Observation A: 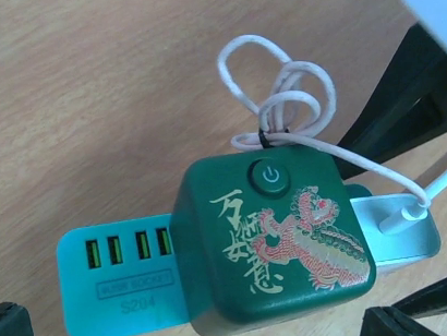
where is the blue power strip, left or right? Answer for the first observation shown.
left

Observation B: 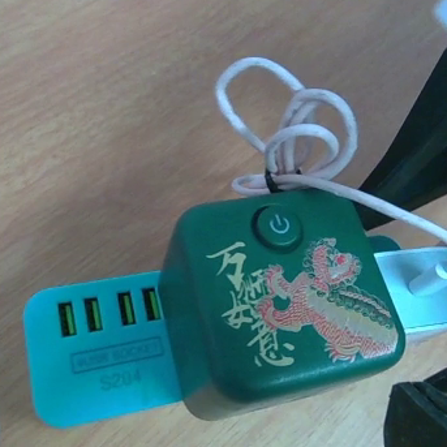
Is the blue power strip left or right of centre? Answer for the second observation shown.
left

